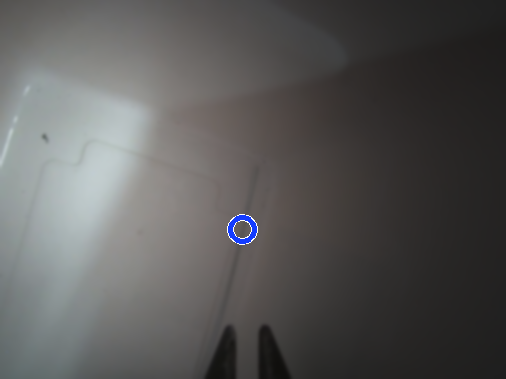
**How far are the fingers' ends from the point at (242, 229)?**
about 9.4 centimetres

